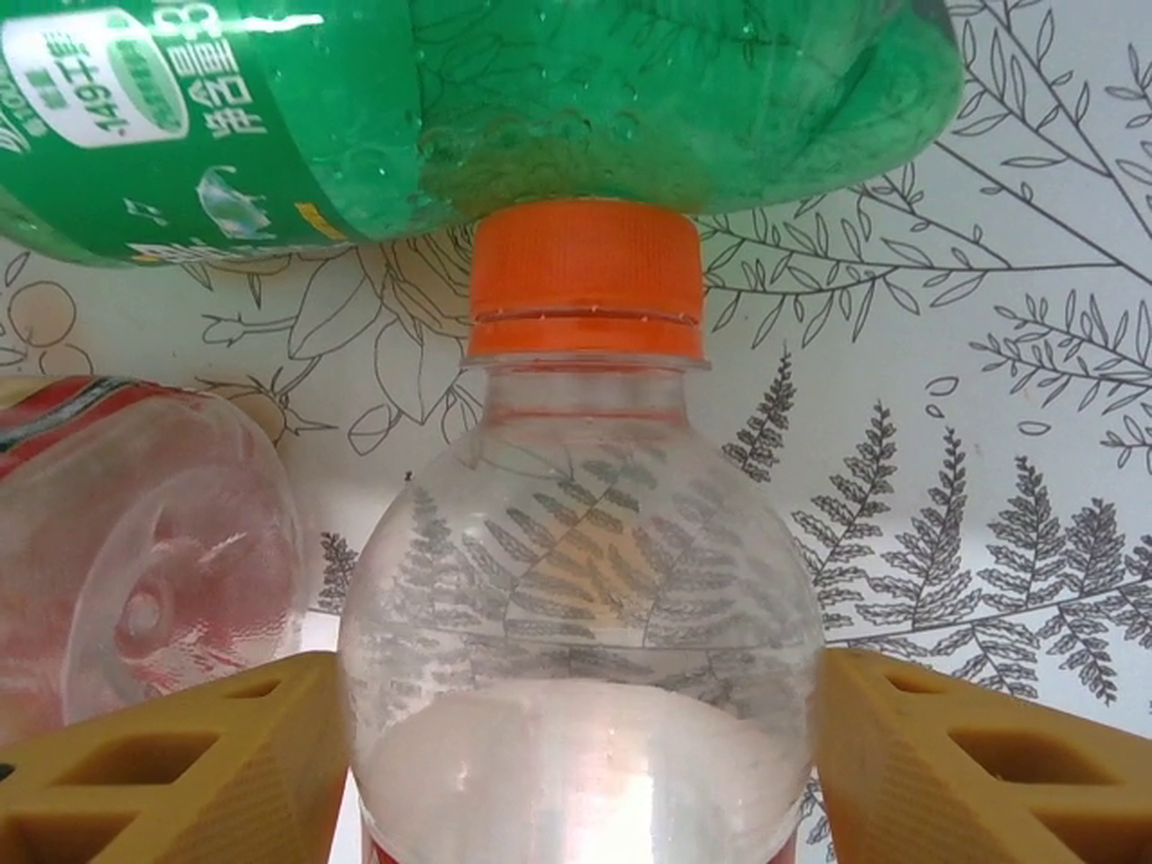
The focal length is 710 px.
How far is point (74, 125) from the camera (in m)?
0.06
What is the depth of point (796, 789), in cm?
8.1
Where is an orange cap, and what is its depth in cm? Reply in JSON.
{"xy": [585, 279], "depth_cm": 7.7}
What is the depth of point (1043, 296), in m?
0.11
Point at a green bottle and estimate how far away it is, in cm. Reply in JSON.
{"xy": [540, 108], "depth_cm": 6.6}
